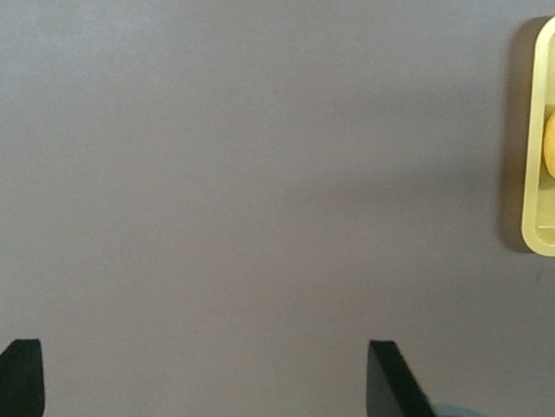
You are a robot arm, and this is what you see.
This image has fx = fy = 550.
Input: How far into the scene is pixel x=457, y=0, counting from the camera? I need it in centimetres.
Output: 56.8cm
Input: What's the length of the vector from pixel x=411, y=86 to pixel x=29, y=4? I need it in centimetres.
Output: 41.6cm
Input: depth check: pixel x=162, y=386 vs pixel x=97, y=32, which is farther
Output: Pixel x=162, y=386
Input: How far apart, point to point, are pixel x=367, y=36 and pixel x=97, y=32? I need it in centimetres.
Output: 28.6cm
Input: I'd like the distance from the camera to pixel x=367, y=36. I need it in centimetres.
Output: 57.4cm
